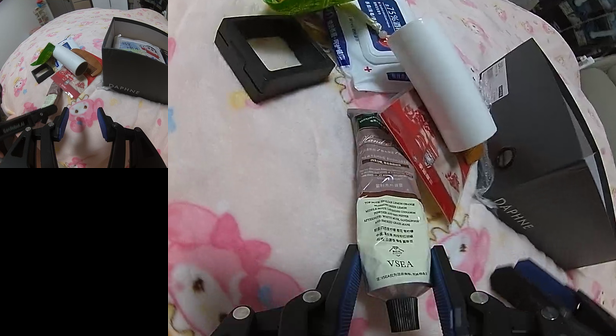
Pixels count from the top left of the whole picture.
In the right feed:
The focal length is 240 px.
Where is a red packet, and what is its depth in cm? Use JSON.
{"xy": [426, 155], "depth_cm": 15.5}
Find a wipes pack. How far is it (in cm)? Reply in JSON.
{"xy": [371, 39], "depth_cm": 18.1}
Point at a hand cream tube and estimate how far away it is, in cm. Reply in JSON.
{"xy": [391, 225], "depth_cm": 11.1}
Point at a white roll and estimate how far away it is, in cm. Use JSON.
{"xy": [441, 81], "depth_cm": 15.3}
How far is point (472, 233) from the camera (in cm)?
18.8
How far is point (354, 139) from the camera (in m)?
0.15
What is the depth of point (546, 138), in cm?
17.3
